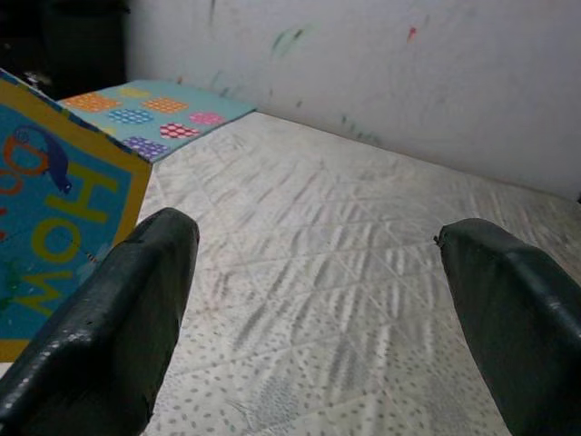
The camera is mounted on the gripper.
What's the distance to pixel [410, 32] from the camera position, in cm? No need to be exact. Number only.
118
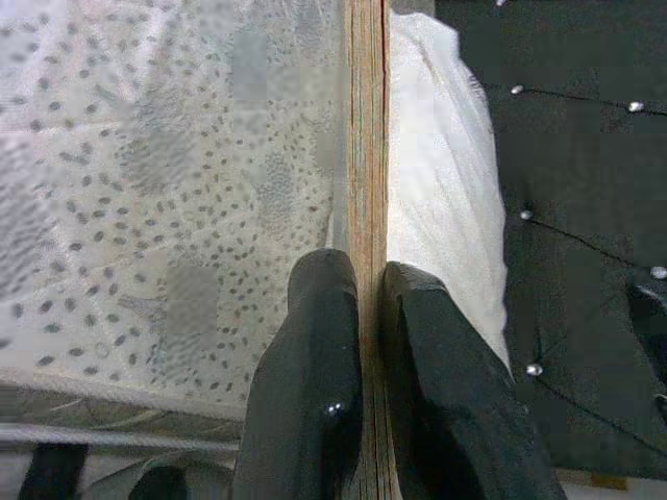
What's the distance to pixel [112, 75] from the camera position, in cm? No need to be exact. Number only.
33
